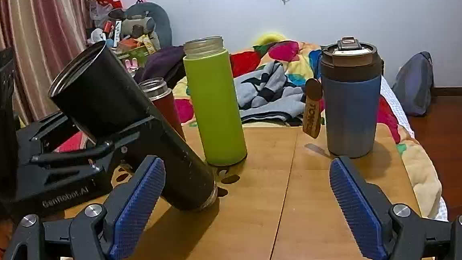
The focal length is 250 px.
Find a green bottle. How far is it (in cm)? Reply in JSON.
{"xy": [206, 61], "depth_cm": 30.5}
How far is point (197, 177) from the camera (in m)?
0.240
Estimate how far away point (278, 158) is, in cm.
35.5
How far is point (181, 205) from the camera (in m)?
0.244
